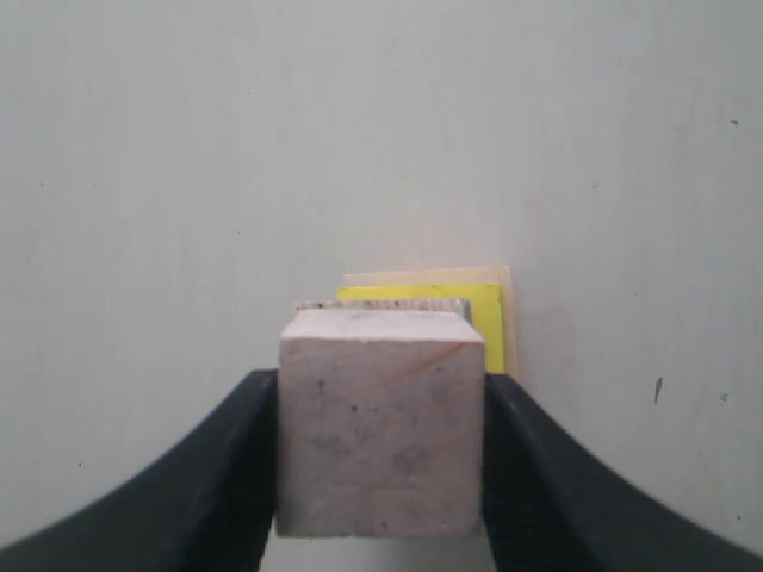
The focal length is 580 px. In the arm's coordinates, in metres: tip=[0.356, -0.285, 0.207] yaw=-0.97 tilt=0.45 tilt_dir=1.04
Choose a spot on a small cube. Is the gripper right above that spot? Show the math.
Small cube: at (383, 386)
Spot straight below the gripper: (387, 415)
Offset right in the image ≈ 0.002 m
Offset up in the image ≈ 0.008 m
Image right, in the arm's axes = (cos(yaw), sin(yaw)) = (cos(-0.97), sin(-0.97)) = (0.565, -0.825)
Image up, in the arm's axes = (-sin(yaw), cos(yaw)) = (0.825, 0.565)
Move = offset right × image right + offset up × image up = 0.002 × (0.565, -0.825) + 0.008 × (0.825, 0.565) = (0.008, 0.003) m
Target = tip + move = (0.356, -0.285) + (0.008, 0.003) = (0.364, -0.282) m
Length of the move = √(0.008² + 0.003²) = 0.009 m
Lined up (within 0.02 m)? 0.009 < 0.02, so yes
